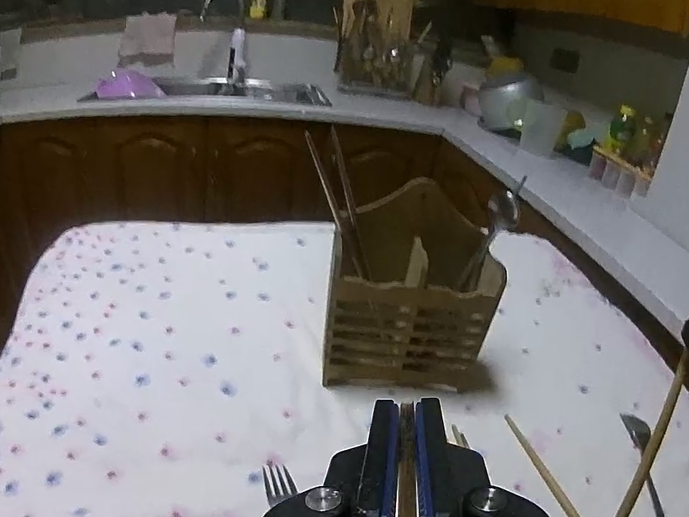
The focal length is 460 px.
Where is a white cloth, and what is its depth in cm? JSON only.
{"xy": [159, 367], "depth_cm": 37.7}
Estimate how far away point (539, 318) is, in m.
0.587
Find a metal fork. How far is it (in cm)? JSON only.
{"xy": [277, 483], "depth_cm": 31.1}
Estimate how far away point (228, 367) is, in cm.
40.1
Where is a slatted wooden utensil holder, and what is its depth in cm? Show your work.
Pixel: (400, 327)
Edge pixels: (407, 384), (428, 179)
Span in the image = √((428 − 407)² + (384 − 179)²) = 206 px
True span ≈ 19.1 cm
Depth = focal length × true span / span in the image = 460 × 19.1 / 206 = 42.7 cm
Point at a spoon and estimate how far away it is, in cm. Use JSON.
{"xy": [503, 204], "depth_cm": 39.5}
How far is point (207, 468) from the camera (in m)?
0.307
